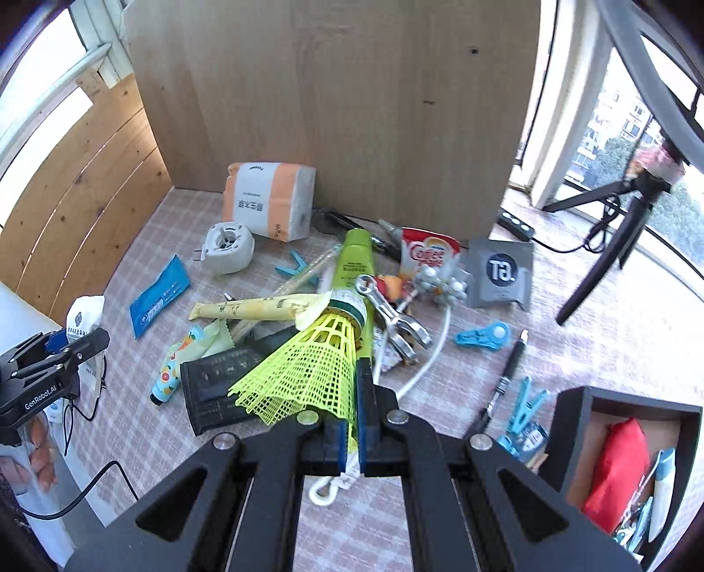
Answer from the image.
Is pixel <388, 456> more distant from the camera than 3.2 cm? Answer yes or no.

Yes.

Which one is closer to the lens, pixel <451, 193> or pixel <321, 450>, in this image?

Pixel <321, 450>.

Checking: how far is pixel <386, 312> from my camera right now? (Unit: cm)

22.2 cm.

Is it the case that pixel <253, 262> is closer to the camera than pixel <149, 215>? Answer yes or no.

Yes.

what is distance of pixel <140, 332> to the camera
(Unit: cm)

28.9 cm.

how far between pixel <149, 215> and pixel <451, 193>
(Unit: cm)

51.9 cm.

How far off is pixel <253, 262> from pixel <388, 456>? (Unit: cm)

28.8 cm.

